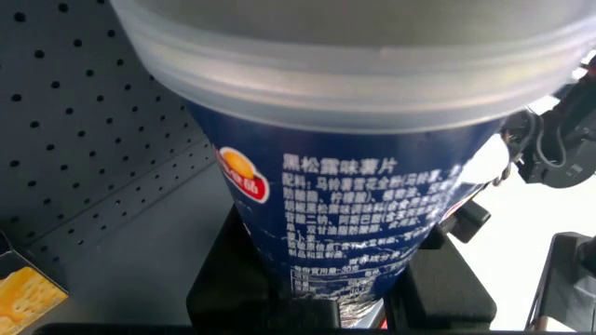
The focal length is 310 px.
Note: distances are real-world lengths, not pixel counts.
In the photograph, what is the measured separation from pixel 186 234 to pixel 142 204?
0.06 meters

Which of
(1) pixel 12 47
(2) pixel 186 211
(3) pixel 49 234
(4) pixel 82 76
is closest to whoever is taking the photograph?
(1) pixel 12 47

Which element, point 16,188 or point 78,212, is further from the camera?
point 78,212

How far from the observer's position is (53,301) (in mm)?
279

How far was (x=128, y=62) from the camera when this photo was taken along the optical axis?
0.25 m

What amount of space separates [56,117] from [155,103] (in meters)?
0.08

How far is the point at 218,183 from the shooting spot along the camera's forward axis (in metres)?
0.41

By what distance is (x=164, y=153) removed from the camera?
1.111 feet

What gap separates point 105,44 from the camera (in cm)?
22.5

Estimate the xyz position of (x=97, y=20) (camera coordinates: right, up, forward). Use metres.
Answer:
(-0.142, 0.106, 0.211)

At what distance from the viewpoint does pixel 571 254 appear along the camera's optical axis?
521 millimetres

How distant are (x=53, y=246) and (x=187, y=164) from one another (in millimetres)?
157

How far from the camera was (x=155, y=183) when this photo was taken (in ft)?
1.17

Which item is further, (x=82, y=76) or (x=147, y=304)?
(x=147, y=304)

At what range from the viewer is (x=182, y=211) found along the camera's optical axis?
37.3cm

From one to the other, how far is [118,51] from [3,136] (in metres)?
0.10

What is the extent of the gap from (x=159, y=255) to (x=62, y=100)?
185 millimetres

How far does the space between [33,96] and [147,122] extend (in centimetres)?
9.8

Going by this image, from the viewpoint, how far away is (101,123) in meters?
0.26

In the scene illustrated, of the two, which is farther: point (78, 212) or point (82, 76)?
point (78, 212)

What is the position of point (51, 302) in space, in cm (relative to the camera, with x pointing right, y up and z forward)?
(-23.0, -12.2, 27.9)

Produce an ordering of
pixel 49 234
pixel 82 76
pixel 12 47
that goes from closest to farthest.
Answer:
pixel 12 47 → pixel 82 76 → pixel 49 234

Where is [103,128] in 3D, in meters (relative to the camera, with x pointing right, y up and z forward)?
(-0.171, 0.037, 0.264)
